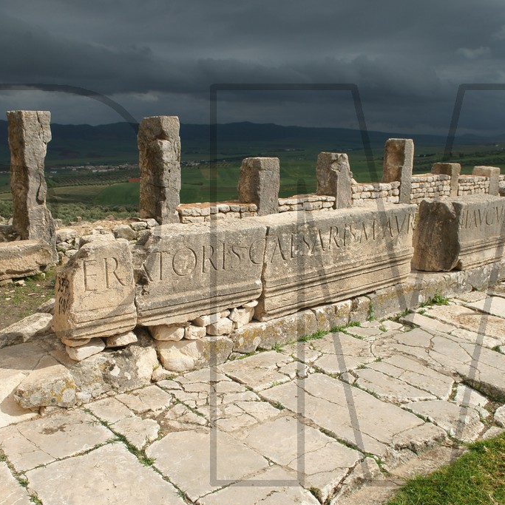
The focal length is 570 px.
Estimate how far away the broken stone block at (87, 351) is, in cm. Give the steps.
Opposite edges: (67, 354), (105, 345)
Real size ≈ 24.4 cm
Apparent size = √((105 - 67)² + (354 - 345)²) = 39 px
Depth = focal length · real size / apparent size = 570 · 24.4 / 39 = 356.6 cm
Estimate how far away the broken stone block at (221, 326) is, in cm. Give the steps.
Opposite edges: (206, 330), (233, 324)
Real size ≈ 21.8 cm
Apparent size = √((233 - 206)² + (330 - 324)²) = 28 px
Depth = focal length · real size / apparent size = 570 · 21.8 / 28 = 443.8 cm
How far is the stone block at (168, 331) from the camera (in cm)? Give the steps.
Opposite edges: (149, 332), (184, 331)
Real size ≈ 24.2 cm
Apparent size = √((184 - 149)² + (332 - 331)²) = 35 px
Depth = focal length · real size / apparent size = 570 · 24.2 / 35 = 394.1 cm
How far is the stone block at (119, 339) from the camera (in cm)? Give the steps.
Opposite edges: (105, 345), (137, 336)
Real size ≈ 21.2 cm
Apparent size = √((137 - 105)² + (345 - 336)²) = 33 px
Depth = focal length · real size / apparent size = 570 · 21.2 / 33 = 366.2 cm
